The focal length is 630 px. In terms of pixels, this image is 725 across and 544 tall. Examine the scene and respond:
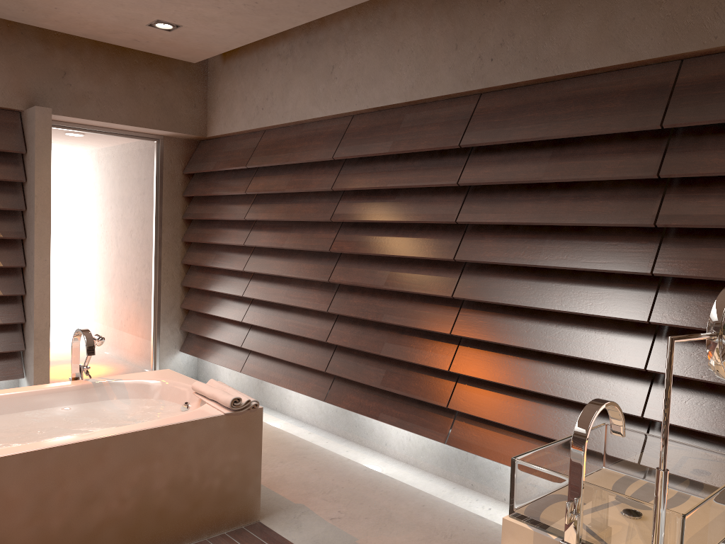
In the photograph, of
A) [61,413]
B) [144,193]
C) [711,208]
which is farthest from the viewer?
[144,193]

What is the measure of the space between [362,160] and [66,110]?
2.20 metres

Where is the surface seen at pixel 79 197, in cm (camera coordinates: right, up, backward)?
(-215, 57, -477)

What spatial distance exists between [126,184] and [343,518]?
3.38m

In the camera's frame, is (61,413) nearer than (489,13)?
Yes

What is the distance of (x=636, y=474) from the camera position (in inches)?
59.0

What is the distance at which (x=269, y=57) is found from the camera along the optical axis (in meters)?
4.47

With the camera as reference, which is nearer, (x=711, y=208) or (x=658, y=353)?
(x=711, y=208)

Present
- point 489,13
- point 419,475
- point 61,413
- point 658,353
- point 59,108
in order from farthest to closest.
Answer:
1. point 59,108
2. point 419,475
3. point 489,13
4. point 61,413
5. point 658,353

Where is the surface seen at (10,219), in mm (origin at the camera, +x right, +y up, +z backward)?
(-2356, 353, -4199)

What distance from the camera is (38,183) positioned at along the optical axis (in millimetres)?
4082

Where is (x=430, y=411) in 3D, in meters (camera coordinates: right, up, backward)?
(0.37, -0.75, -3.38)

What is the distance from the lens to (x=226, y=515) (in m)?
2.61

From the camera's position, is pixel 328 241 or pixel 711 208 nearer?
pixel 711 208

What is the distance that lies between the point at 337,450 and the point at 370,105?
2091 mm

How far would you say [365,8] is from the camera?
147 inches

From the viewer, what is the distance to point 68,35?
4375mm

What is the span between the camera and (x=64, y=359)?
15.7 ft

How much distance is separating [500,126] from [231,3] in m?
1.66

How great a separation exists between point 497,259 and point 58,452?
1.99 meters

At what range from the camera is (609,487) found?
1.44m

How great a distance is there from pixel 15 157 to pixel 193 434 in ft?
9.13

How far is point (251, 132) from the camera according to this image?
4.80m
